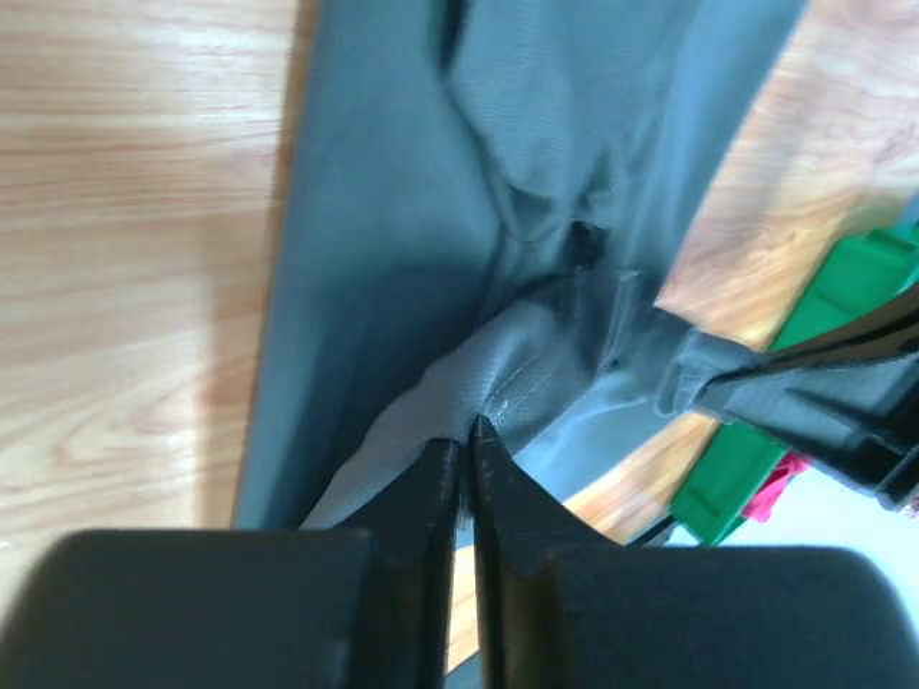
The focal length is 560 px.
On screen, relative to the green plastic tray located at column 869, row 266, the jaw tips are lower.
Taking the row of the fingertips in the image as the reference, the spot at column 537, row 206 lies above it.
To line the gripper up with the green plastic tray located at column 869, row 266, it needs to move 31.7 centimeters to the right.
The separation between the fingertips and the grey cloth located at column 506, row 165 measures 7.6 centimeters.
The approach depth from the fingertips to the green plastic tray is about 25.5 centimeters.
